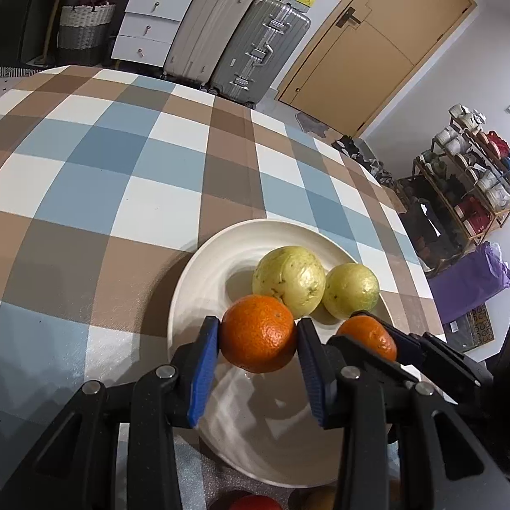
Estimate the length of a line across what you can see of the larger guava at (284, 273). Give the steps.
Actual span ~ 4.6 cm
Opposite edges: (260, 259), (322, 296)
Apparent span = sqrt((322 - 260)**2 + (296 - 259)**2) = 72 px
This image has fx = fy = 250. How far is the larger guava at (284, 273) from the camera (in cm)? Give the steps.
Depth = focal length * actual span / apparent span = 250 * 4.6 / 72 = 16.0 cm
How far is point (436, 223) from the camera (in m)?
0.892
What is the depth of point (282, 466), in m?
0.114
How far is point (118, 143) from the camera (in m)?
0.199
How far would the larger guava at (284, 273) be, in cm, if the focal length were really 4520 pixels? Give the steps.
Depth = focal length * actual span / apparent span = 4520 * 4.6 / 72 = 288.8 cm
